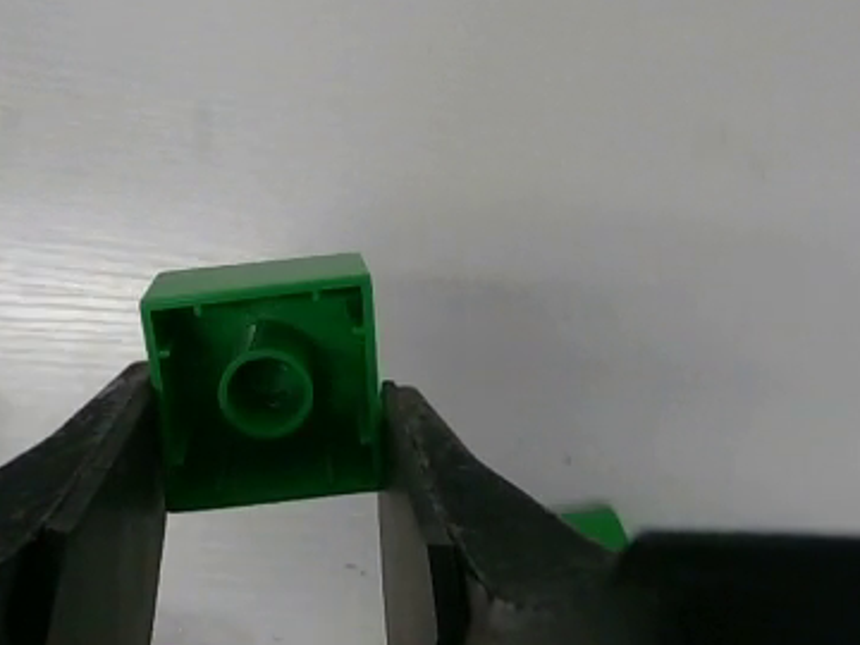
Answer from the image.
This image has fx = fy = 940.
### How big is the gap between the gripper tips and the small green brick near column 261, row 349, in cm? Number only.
1.9

